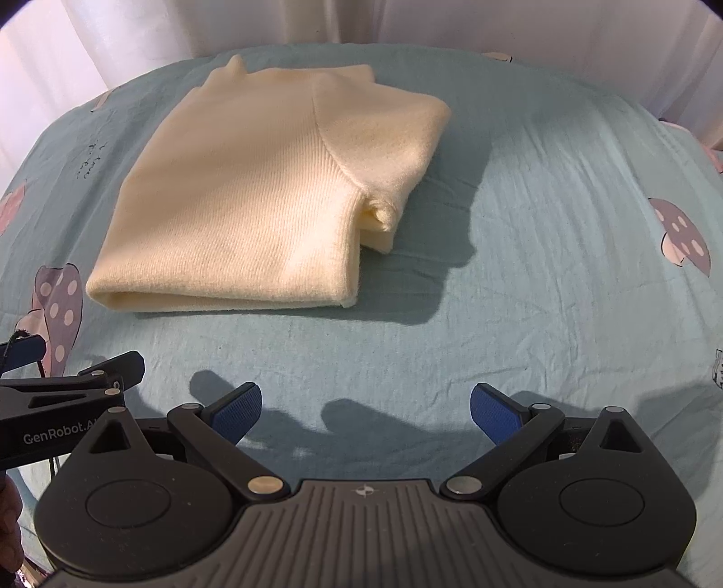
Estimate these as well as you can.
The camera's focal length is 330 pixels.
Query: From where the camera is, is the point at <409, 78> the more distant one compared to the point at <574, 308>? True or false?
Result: true
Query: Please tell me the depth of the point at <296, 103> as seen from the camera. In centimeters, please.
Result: about 21cm
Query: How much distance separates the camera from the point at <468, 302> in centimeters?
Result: about 21cm
